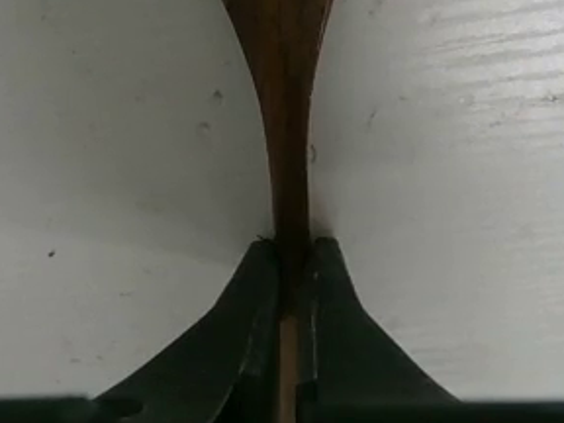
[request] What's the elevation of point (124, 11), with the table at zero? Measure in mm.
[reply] Its height is 0 millimeters.
